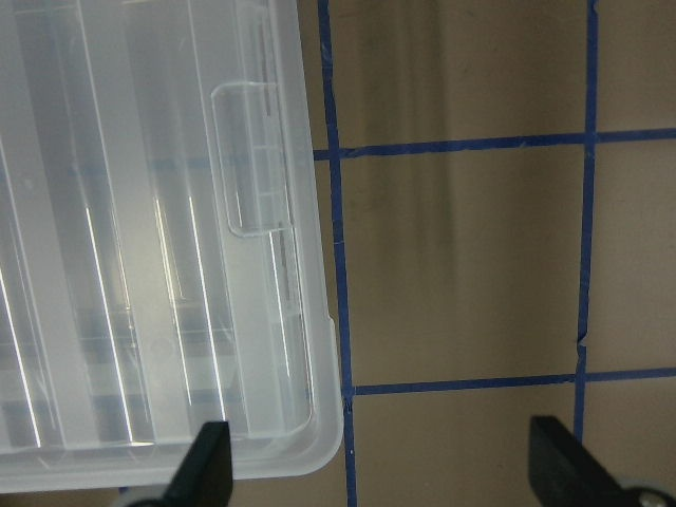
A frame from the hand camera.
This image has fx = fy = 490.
the surface at column 658, row 297 further than 100 centimetres from cam
Answer yes or no.
No
Out of the surface at column 515, row 80 and the surface at column 411, row 470, which one is the farther away?
Given the surface at column 515, row 80 and the surface at column 411, row 470, the farther one from the lens is the surface at column 411, row 470.
Along the viewing direction, how far away is the surface at column 367, row 289? A rough figure will do.
The surface at column 367, row 289 lies at roughly 48 centimetres from the camera.
